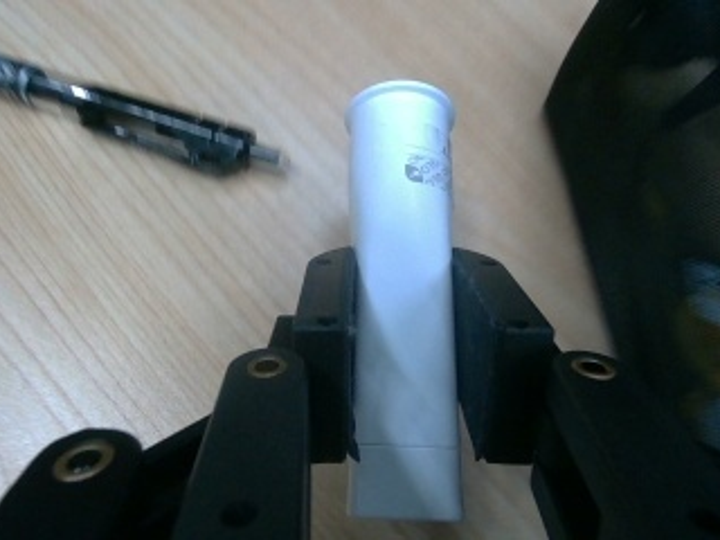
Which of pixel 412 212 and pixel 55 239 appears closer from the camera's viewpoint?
pixel 412 212

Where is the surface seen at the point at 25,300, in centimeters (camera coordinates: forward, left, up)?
(12.1, 8.4, -0.8)

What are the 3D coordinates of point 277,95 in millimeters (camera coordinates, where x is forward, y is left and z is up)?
(159, 27, 57)

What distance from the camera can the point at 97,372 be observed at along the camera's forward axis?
117 mm

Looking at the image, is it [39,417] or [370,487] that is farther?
[39,417]

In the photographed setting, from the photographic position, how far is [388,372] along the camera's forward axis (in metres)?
0.089

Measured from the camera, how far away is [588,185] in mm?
146

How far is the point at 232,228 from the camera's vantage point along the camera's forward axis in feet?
0.449

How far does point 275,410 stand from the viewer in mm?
62

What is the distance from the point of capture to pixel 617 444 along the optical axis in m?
0.057

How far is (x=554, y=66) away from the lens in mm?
182

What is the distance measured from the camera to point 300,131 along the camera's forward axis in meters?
0.154

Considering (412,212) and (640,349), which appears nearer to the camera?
(412,212)

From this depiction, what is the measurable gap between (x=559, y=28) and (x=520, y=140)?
2.45 inches

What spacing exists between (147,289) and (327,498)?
0.227 feet

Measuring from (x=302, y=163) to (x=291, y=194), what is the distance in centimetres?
1.2

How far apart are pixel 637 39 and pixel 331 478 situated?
131 millimetres
